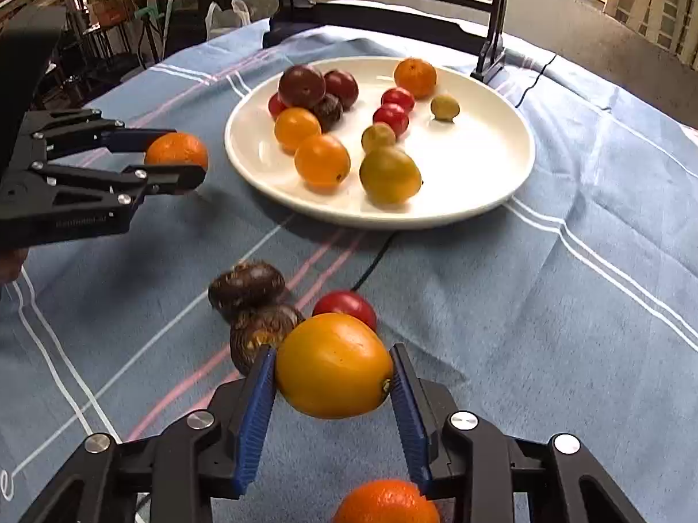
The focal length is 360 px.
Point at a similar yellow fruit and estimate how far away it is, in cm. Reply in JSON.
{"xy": [332, 369], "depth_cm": 10.2}
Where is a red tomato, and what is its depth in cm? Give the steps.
Location: (338, 302)
Opposite edges: (319, 300), (375, 314)
Span in the image = sqrt((375 - 319)^2 + (314 - 300)^2) = 58 px
Real span: about 2.9 cm
Depth = focal length * real span / span in the image = 360 * 2.9 / 58 = 18.0 cm
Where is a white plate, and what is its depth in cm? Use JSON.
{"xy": [473, 162], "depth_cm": 26.6}
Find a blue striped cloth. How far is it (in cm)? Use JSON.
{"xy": [601, 307], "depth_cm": 18.6}
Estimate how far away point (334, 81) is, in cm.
29.9
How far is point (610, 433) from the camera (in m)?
0.136
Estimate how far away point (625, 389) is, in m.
0.150
